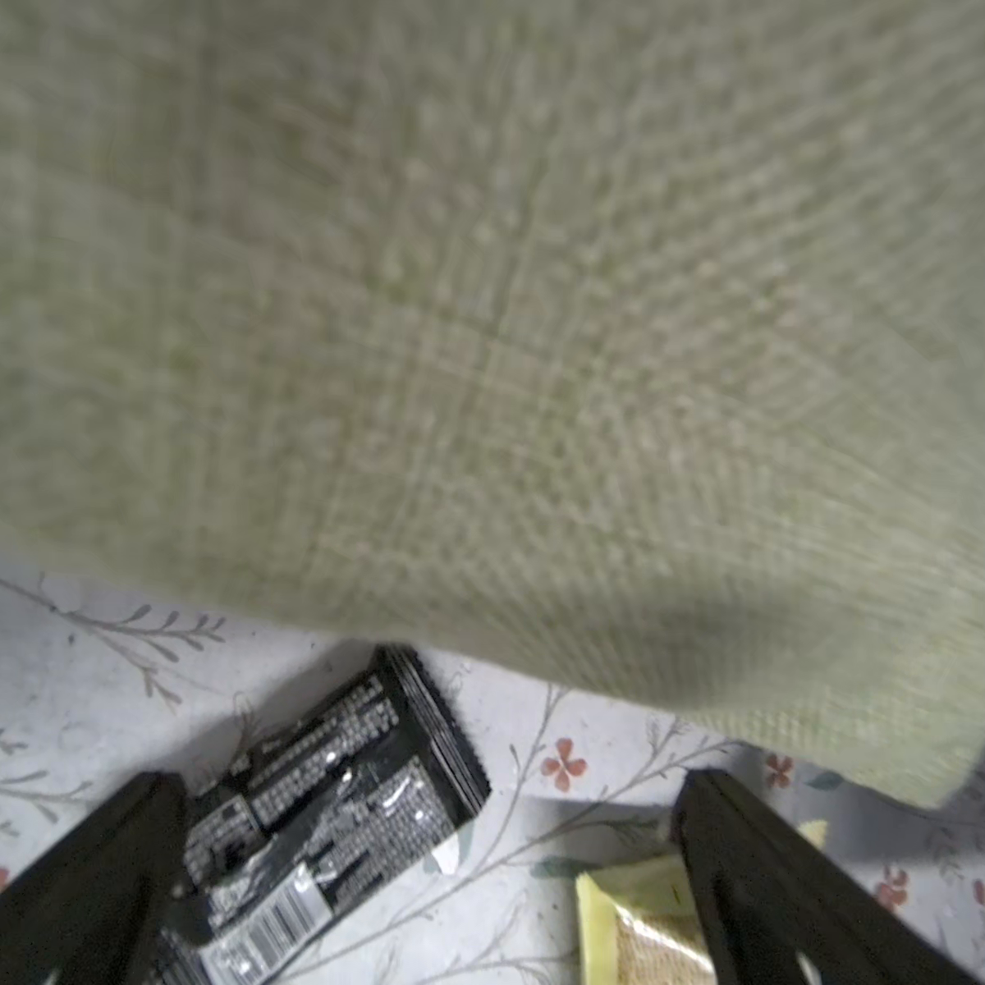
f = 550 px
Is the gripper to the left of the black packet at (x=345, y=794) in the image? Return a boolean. false
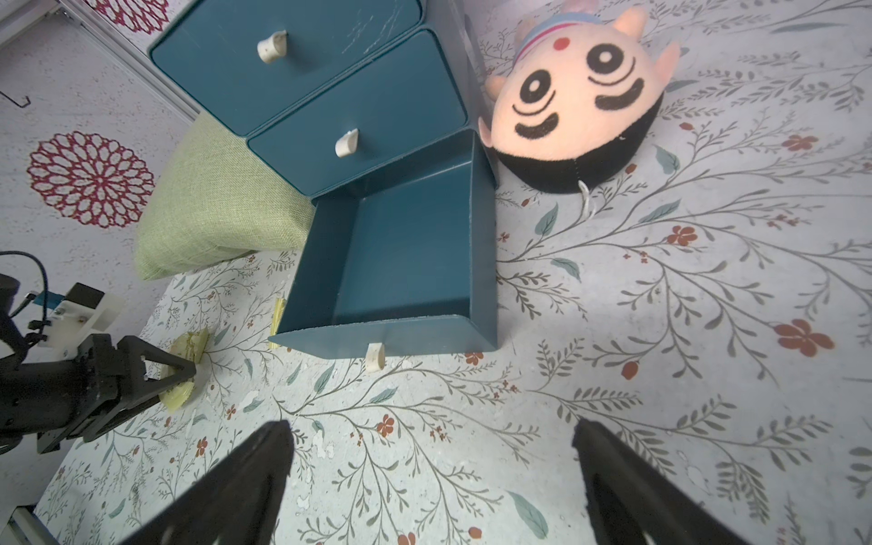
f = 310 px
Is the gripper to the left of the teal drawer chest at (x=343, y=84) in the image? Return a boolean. false
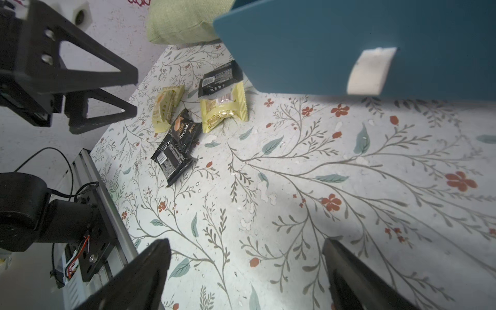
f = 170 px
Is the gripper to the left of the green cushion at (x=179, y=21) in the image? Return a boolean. false
